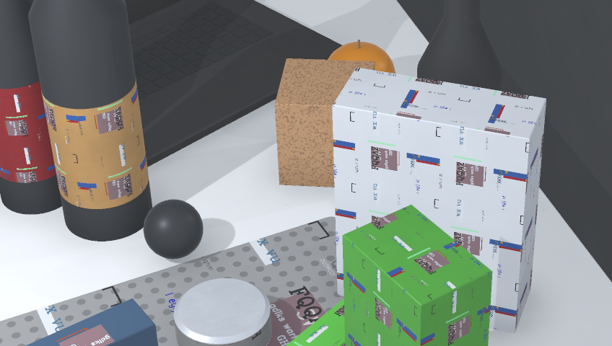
distance camera the ball at pixel (x=173, y=228)
Answer:
126cm
Between the ball at pixel (x=173, y=228) and the can at pixel (x=223, y=315), what's the distance?
Answer:
12cm
Please tell me the depth of the can at pixel (x=223, y=315) as seen from the camera.
Answer:
118cm
What's the z-distance of the box at pixel (x=444, y=170) from the camera?
Answer:
112cm
Tell me if pixel (x=457, y=189) is farther away than pixel (x=284, y=182). True or false?
Answer:
False
Work out how far pixel (x=266, y=65) is from the camera's viewpoint.
Answer:
155cm
200cm — is pixel (x=336, y=140) closer than that to the camera? True or false?
Answer:
True
